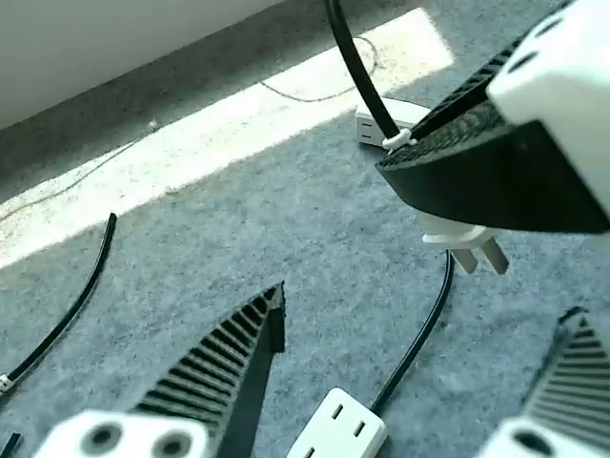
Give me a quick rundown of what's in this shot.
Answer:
Dark ribbed gripper fingers with white mounts are over a grey carpet-like surface, with black cords, white outlet blocks and a white plug around them.
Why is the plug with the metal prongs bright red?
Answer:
It isn't red, the plug is white.
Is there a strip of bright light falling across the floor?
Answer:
Yes, a bright strip runs across the upper part of the surface.
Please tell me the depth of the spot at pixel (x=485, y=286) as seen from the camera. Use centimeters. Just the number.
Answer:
23.4
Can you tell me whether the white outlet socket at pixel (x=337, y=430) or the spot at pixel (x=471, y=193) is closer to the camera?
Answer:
spot at pixel (x=471, y=193)
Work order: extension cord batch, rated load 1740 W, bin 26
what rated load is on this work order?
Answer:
1740 W
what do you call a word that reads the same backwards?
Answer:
A palindrome
